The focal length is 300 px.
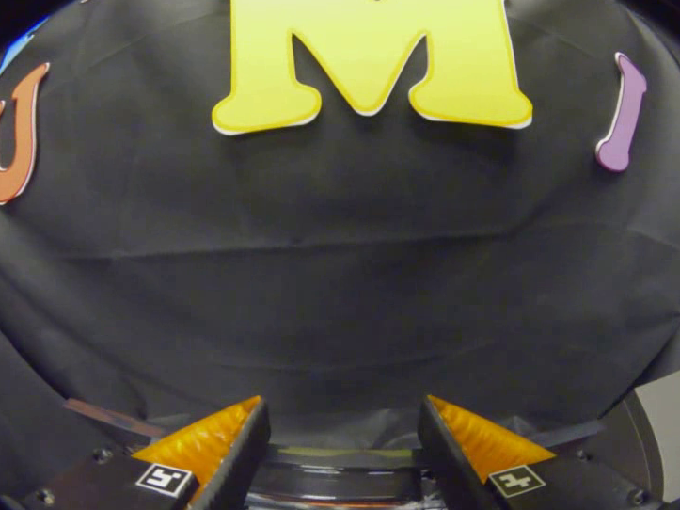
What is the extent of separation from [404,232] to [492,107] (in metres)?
0.221

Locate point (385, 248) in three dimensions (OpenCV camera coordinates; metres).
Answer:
(0.059, -0.010, 0.398)

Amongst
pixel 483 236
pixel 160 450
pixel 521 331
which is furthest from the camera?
pixel 521 331

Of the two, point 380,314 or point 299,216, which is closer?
point 299,216

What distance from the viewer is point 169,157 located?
315 mm

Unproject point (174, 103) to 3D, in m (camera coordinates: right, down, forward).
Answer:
(-0.198, -0.216, 0.277)

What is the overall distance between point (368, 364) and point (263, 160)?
436 mm

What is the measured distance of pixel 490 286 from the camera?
44.2 centimetres

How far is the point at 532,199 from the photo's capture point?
36.1 centimetres

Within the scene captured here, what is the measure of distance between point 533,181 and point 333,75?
0.300m

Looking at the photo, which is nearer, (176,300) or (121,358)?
(176,300)

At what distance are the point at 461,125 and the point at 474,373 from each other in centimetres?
55.6

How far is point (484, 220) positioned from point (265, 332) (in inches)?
15.45

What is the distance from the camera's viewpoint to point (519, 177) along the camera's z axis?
34.3 centimetres

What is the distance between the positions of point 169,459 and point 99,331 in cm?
62.5

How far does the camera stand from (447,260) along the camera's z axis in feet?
1.349

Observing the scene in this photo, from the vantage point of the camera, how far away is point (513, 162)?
33.2 cm

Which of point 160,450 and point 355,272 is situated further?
point 355,272

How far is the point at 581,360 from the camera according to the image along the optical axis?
56.8 centimetres

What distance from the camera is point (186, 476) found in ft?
0.190

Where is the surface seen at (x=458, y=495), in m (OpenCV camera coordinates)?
(0.040, 0.091, 0.063)

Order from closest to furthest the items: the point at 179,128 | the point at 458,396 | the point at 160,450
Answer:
the point at 160,450 < the point at 179,128 < the point at 458,396

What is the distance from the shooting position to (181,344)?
19.59 inches
